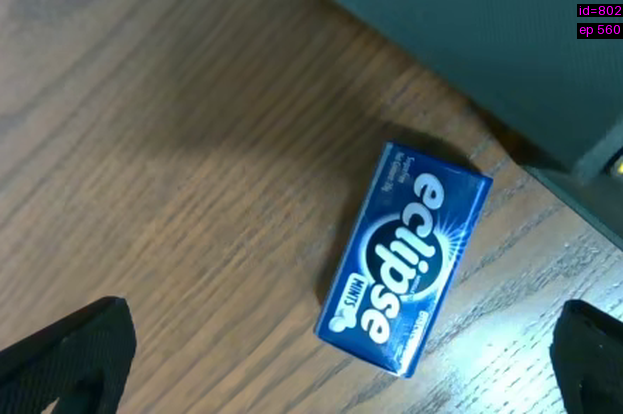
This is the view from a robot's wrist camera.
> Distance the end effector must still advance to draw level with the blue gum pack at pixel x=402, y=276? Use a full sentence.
The remaining forward travel before the fingers are even with the blue gum pack at pixel x=402, y=276 is 5.5 cm.
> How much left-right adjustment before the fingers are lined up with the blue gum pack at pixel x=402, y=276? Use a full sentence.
Taken left-right from the claw, the blue gum pack at pixel x=402, y=276 is located 2.3 cm right.
